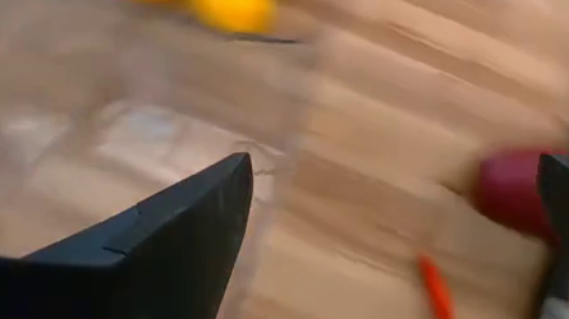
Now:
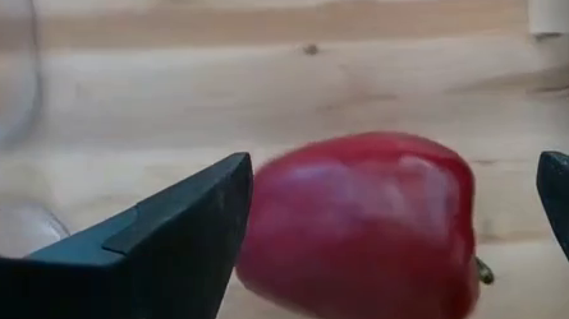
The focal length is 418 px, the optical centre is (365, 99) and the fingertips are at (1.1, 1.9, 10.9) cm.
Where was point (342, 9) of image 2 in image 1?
[474, 67]
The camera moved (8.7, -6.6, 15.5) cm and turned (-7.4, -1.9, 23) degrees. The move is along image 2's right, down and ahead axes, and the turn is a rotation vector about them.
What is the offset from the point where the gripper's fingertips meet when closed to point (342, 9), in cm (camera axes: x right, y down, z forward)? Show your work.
Same point in image 1: (474, 67)
Lens distortion: small
Without the rotation = (474, 67) rotated by (7.4, 1.9, -23) degrees = (459, -32)
Shift in x = 459 - 342 = 117 px
Pixels from centre = 459 - 365 = 94 px
Depth = (focal length * move right - pixels from centre * move ahead) / shift = (418 * 8.7 - 94 * 15.5) / 117 = (3636.6 - 1457) / 117 = 2179.6 / 117 = 18.6 cm
Right of the camera = (x - centre x) * depth / focal length = (342 - 365) * 18.6 / 418 = -1.0 cm
Down from the camera = (y - centre y) * depth / focal length = (9 - 99) * 18.6 / 418 = -4.0 cm
Offset = (right, down, depth) - fingertips = (-1.0, -4.0, 18.6) - (1.1, 1.9, 10.9) = (-2.1, -5.9, 7.7) cm
Between the fingers? no
